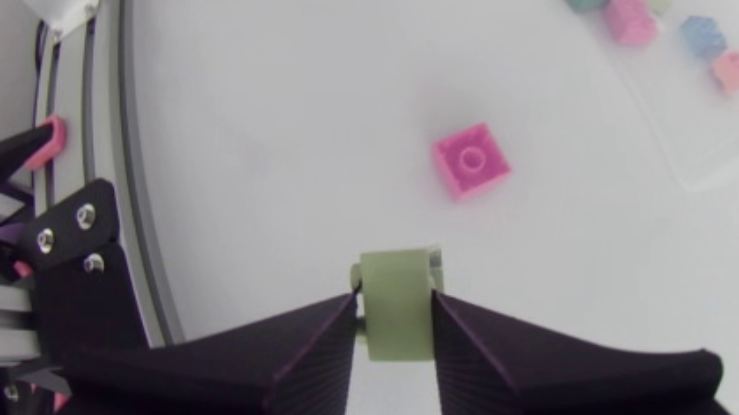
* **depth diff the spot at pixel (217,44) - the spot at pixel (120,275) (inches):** 3.2
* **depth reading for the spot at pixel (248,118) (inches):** 9.5
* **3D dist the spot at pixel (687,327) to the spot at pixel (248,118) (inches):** 12.2
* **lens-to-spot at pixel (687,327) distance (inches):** 7.3
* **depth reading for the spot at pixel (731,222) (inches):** 7.7
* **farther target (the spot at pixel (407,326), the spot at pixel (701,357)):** spot at pixel (407,326)
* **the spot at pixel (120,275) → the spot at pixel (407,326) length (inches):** 6.2
